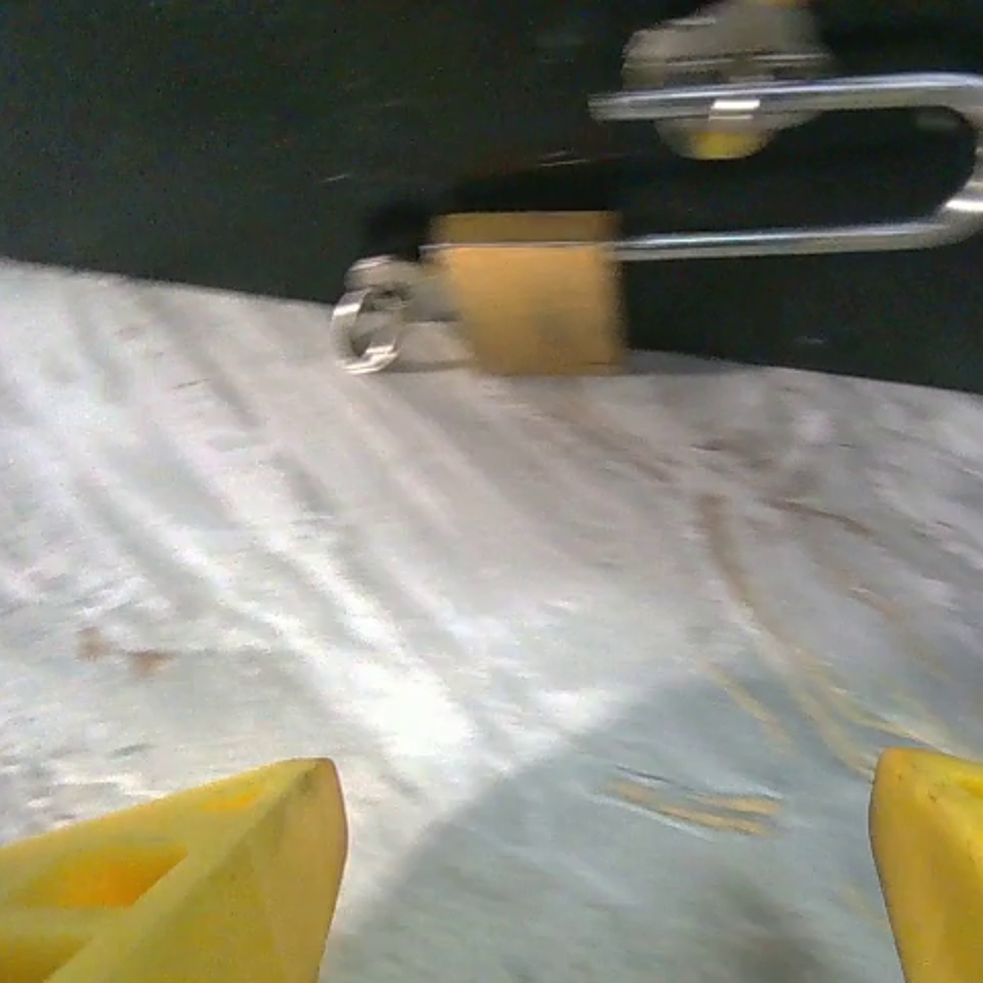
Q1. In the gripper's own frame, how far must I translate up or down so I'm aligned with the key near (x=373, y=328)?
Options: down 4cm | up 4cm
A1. up 4cm

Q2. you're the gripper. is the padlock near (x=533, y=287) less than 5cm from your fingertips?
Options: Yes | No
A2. No

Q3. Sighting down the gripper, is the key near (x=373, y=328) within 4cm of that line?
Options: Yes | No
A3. No

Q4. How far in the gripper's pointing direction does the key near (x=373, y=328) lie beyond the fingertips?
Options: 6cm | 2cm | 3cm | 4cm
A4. 6cm

